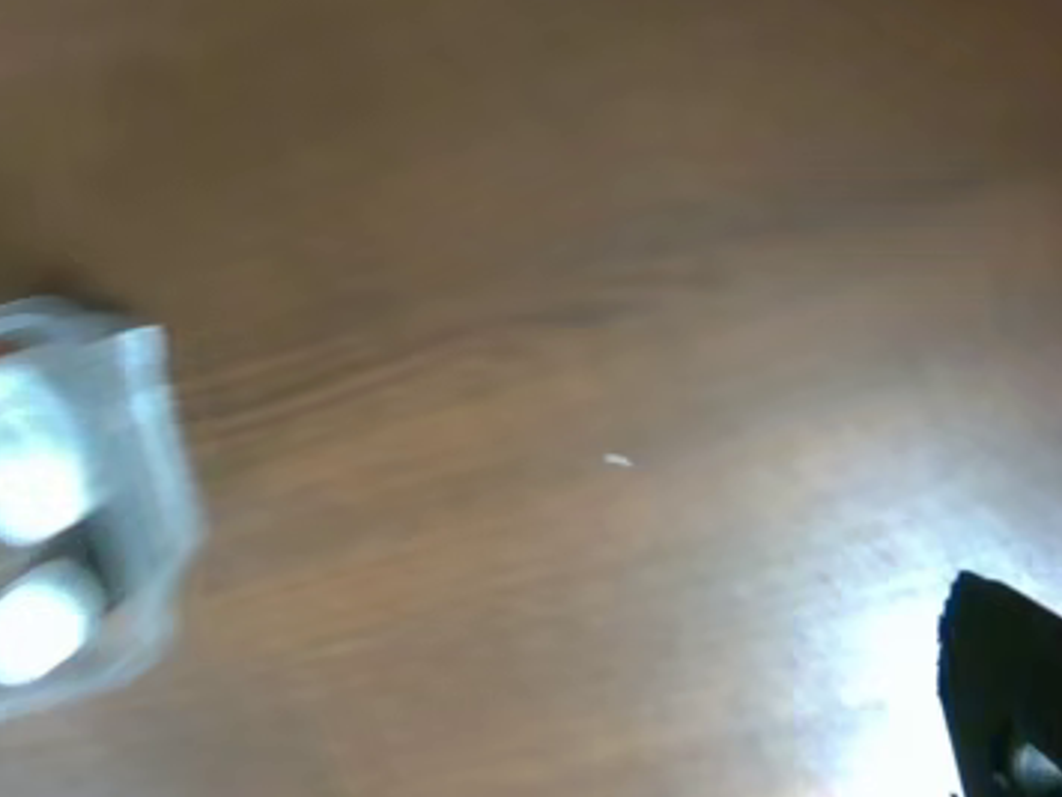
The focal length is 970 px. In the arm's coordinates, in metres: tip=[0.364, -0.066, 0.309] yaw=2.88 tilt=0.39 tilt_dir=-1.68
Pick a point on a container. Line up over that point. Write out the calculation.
Container: at (90, 350)
Spot straight below the gripper: (452, 342)
Gap right in the picture ~ -0.137 m
Gap up in the picture ~ 0.000 m
Picture right, in the arm's axes = (cos(yaw), sin(yaw)) = (cos(2.88), sin(2.88)) = (-0.966, 0.259)
Picture up, in the arm's axes = (-sin(yaw), cos(yaw)) = (-0.259, -0.966)
Move = gap right * picture right + gap up * picture up = -0.137 * (-0.966, 0.259) + 0.000 * (-0.259, -0.966) = (0.132, -0.035) m
Target = tip + move = (0.364, -0.066) + (0.132, -0.035) = (0.496, -0.101) m
Distance to move = sqrt(0.132**2 + (-0.035)**2) = 0.137 m
Lined up to begin with (within 0.02 m)? 0.137 >= 0.02, so no
